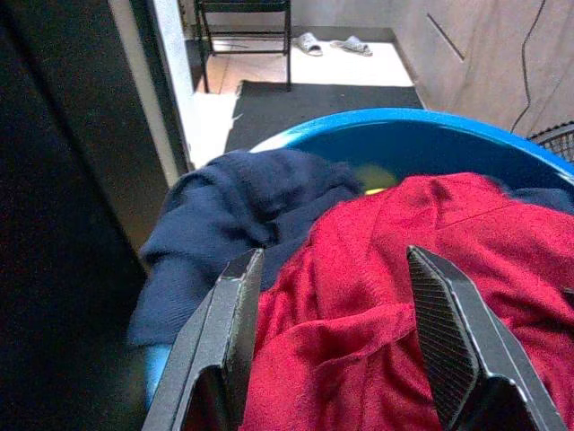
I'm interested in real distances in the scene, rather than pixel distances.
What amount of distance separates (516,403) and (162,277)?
5.88 inches

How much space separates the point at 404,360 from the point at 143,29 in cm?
92.5

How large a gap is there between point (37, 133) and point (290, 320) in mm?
166

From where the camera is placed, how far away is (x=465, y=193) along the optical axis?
0.23 metres

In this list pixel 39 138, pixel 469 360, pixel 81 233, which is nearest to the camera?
pixel 469 360

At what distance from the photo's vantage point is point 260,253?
0.340 ft

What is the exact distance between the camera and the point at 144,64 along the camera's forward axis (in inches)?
34.51

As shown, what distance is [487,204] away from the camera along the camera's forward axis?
0.22m

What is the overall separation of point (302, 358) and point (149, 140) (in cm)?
22.0

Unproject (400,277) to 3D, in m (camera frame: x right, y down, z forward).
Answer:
(0.062, 0.036, 0.203)

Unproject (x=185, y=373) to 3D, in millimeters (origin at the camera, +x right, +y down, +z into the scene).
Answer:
(-18, 28, 64)

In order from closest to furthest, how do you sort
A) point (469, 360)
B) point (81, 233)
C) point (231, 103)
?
point (469, 360) < point (81, 233) < point (231, 103)

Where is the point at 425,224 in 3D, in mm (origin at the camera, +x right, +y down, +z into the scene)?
(81, 7, 217)

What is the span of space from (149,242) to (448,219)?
171 millimetres

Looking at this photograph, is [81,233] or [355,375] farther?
[81,233]

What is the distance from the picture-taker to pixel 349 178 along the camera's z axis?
0.28 m

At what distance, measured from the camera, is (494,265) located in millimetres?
194

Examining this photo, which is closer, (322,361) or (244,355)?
(244,355)

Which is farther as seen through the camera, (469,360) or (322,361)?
(322,361)

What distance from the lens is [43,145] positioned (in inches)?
7.23

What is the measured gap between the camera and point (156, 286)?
0.559 ft

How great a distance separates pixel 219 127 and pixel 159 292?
127.3cm

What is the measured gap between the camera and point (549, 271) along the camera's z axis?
19.4 cm
